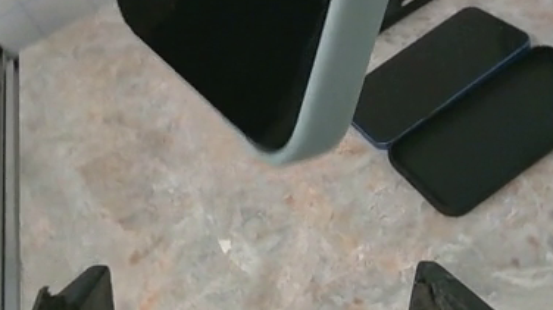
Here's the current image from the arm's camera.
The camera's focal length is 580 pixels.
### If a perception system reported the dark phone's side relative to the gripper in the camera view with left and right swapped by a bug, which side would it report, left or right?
left

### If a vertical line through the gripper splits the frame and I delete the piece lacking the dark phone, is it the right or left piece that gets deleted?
left

